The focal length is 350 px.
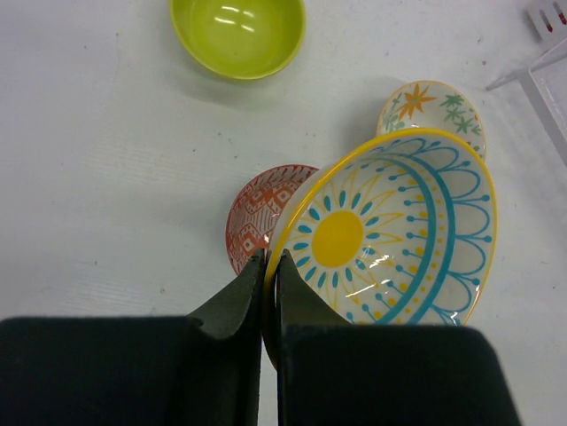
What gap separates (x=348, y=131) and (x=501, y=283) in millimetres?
257

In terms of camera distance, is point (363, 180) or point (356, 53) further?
point (356, 53)

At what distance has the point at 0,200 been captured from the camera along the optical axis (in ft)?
0.92

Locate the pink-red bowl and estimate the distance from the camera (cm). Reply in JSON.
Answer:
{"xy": [256, 217], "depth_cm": 31.9}

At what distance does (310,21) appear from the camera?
0.35 metres

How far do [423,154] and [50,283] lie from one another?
307mm

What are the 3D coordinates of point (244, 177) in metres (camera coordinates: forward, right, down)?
(0.331, -0.043, -0.036)

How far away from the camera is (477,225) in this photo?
0.542 ft

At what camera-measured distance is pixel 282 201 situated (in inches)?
12.84

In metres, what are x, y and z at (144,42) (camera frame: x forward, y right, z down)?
(0.311, -0.131, -0.158)

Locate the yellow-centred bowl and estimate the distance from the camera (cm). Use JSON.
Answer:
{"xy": [390, 231], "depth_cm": 18.5}

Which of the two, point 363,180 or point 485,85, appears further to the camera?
point 485,85

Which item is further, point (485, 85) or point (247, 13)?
point (485, 85)

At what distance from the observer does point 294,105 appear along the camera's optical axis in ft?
1.13

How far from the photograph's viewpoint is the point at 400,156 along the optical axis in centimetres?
15.4

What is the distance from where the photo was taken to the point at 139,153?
308mm

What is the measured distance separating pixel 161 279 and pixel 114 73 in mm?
188

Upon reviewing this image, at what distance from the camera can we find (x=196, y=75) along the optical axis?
322 mm

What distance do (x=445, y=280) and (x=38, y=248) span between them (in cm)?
31.1
